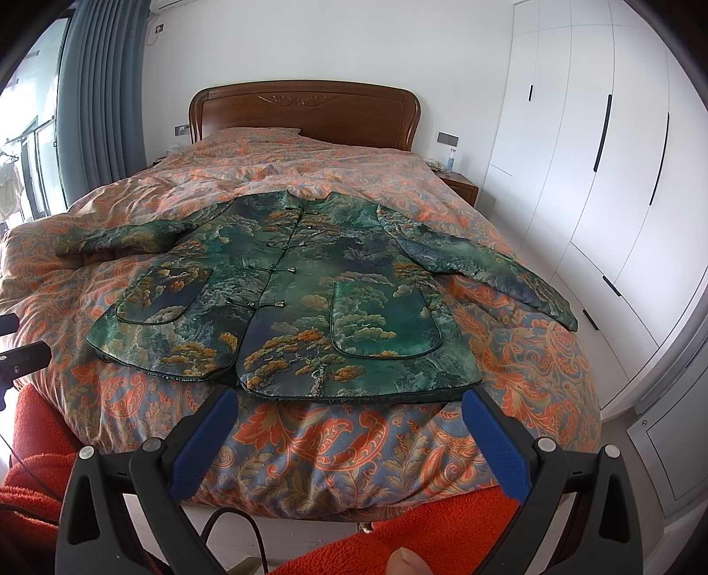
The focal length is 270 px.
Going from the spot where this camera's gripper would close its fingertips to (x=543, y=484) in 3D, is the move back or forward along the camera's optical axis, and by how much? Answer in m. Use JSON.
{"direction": "back", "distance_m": 0.081}

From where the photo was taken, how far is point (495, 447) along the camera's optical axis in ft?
0.266

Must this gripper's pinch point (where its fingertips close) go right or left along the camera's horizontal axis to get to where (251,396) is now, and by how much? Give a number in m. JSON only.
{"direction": "left", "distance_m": 0.112}

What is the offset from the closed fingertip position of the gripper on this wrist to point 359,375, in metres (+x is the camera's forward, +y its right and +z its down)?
(0.159, 0.009, 0.039)

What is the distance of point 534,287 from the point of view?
1.495 feet

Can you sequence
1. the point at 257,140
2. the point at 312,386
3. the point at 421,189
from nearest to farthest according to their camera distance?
the point at 312,386, the point at 421,189, the point at 257,140

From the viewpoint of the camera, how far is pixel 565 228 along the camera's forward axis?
1.289m

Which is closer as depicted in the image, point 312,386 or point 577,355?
point 312,386

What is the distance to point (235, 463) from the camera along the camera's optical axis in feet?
0.775

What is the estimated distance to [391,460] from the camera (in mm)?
247

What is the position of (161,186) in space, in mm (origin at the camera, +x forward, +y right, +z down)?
(824, -753, -481)

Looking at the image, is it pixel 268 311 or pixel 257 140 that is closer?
pixel 268 311

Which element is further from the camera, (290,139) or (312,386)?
(290,139)

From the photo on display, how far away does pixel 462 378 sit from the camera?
0.283m

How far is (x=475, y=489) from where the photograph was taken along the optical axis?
228mm

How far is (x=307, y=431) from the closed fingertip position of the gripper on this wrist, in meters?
0.178

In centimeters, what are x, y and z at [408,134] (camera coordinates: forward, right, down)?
(178.5, 46.1, -134.1)

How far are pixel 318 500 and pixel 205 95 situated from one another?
2.428 meters

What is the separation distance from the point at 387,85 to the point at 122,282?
216.3 centimetres

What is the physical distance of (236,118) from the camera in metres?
1.562

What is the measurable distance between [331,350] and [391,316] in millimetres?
99

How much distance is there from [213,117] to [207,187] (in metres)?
1.412

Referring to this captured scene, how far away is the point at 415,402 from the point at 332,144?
5.953 feet

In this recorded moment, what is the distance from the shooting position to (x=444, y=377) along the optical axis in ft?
0.929

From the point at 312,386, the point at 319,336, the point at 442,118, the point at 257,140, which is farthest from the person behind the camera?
the point at 442,118

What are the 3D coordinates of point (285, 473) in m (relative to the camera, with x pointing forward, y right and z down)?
(0.241, -0.067, 0.176)

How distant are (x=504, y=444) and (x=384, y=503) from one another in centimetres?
24.4
